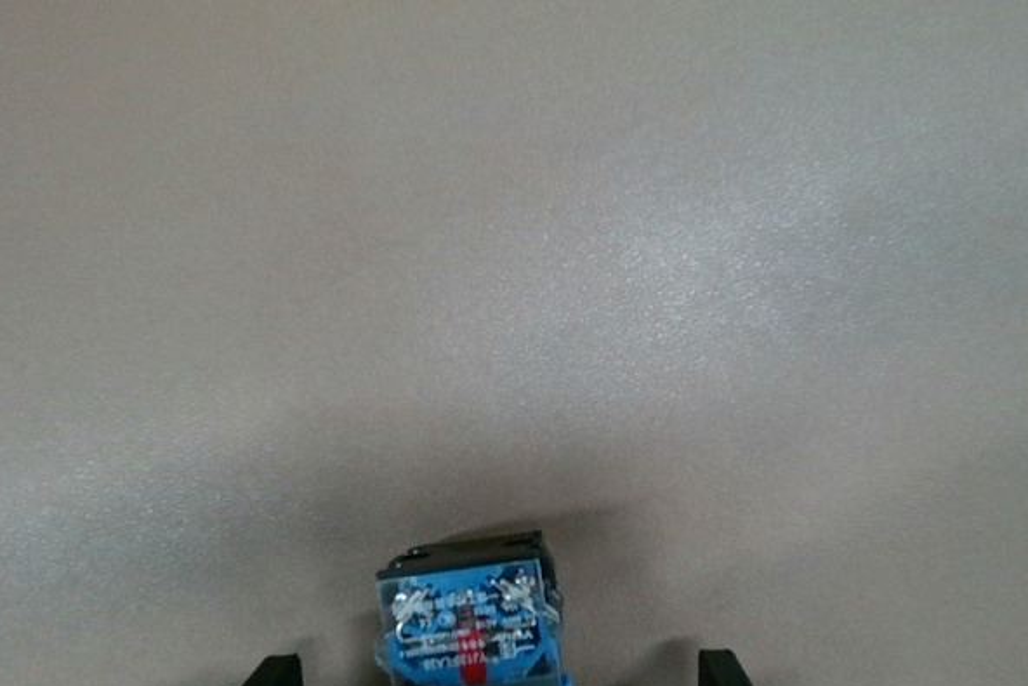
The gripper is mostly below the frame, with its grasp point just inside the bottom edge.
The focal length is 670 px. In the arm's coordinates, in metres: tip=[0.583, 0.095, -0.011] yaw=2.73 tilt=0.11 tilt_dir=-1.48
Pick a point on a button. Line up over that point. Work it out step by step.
Button: at (467, 652)
Where the gripper would land: (501, 664)
Error right in the picture: about -0.001 m
Error up in the picture: about 0.018 m
Picture right, in the arm's axes = (cos(yaw), sin(yaw)) = (cos(2.73), sin(2.73)) = (-0.916, 0.400)
Picture up, in the arm's axes = (-sin(yaw), cos(yaw)) = (-0.400, -0.916)
Move = error right * picture right + error up * picture up = -0.001 * (-0.916, 0.400) + 0.018 * (-0.400, -0.916) = (-0.006, -0.017) m
Goal = tip + move = (0.583, 0.095) + (-0.006, -0.017) = (0.577, 0.078) m
Length of the move = sqrt((-0.006)^2 + (-0.017)^2) = 0.018 m
Already lined up (within 0.02 m)? 0.018 < 0.02, so yes
